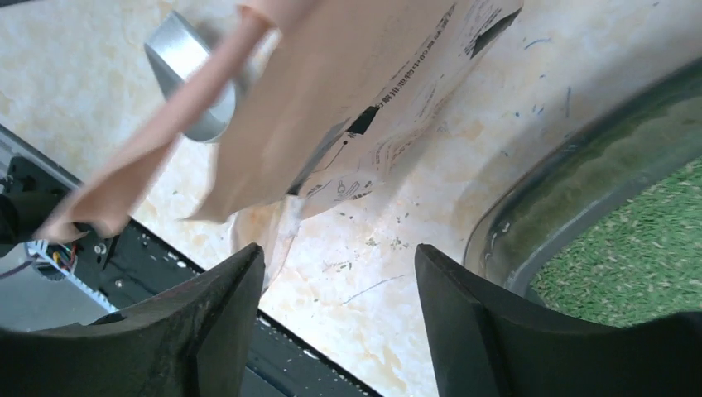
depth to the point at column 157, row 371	2.5 in
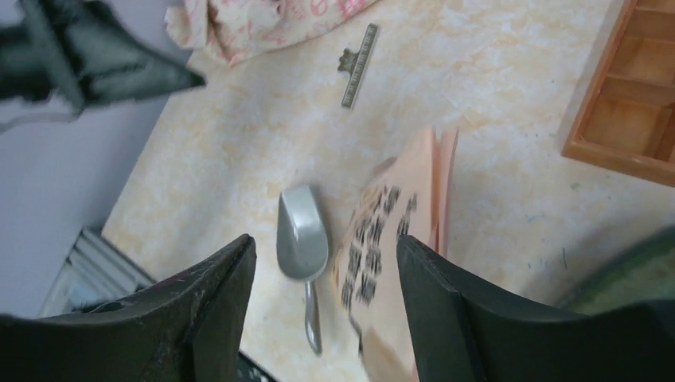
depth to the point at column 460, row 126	18.8 in
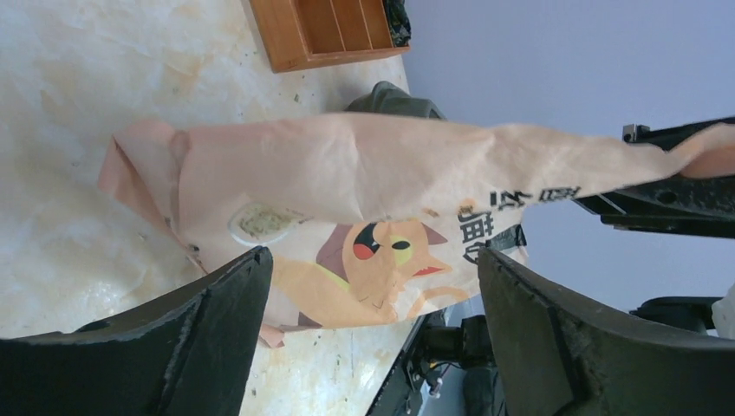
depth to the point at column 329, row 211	7.2 in
